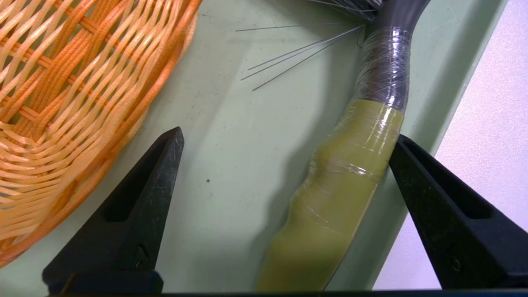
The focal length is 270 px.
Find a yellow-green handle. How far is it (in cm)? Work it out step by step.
Pixel: (308, 246)
Edges: (300, 187), (362, 216)
Size in the image = √((362 − 300)² + (216 − 187)²) = 68 px
Real size ≈ 2.5 cm
Distance from the camera = focal length × real size ÷ size in the image = 270 × 2.5 ÷ 68 = 9.9 cm
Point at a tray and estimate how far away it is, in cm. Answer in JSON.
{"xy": [253, 131], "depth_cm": 12.4}
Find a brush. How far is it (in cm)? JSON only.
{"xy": [331, 200], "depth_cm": 9.6}
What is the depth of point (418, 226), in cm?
9.5
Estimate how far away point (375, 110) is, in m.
0.095
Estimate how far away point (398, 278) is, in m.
0.126
